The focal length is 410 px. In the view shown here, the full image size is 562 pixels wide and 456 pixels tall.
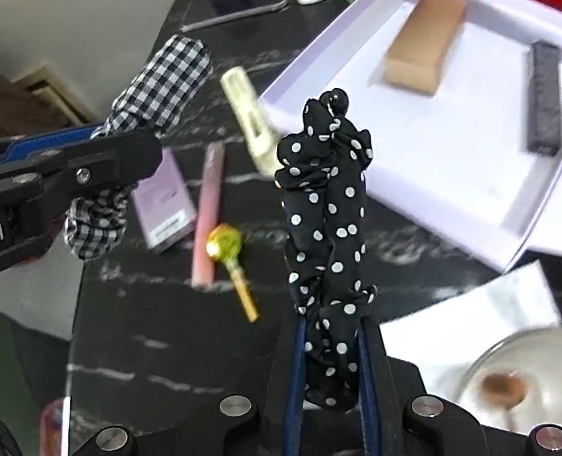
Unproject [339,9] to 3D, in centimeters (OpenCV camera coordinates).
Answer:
(5.9, -24.5, 40.6)

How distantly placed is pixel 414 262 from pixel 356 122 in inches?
5.17

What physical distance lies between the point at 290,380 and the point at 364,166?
0.069 meters

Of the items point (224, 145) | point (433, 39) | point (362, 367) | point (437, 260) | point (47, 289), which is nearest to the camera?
point (362, 367)

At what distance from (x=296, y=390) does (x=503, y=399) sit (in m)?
0.195

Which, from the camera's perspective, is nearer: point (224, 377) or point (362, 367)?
point (362, 367)

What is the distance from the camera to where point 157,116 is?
0.466 feet

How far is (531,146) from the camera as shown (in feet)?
0.882

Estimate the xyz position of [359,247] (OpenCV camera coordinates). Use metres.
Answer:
(0.023, 0.006, 0.118)

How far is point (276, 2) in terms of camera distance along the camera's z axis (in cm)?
43.6

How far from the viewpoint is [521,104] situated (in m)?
0.293

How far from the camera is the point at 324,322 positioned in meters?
0.112

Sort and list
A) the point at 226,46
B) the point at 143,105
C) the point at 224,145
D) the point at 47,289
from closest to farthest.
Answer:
the point at 143,105 < the point at 224,145 < the point at 226,46 < the point at 47,289

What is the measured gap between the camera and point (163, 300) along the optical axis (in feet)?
1.101

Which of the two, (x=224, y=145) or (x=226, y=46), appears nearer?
(x=224, y=145)

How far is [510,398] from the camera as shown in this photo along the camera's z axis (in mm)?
208

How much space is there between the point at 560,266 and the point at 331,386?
0.227 meters

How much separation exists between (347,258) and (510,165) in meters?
0.233

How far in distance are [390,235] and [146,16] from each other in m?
0.632

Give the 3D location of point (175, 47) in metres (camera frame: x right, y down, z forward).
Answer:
(-0.043, -0.069, 0.144)

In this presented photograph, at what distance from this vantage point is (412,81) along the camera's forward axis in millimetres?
317

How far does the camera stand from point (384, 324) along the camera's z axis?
0.889ft

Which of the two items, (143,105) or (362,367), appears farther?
(143,105)
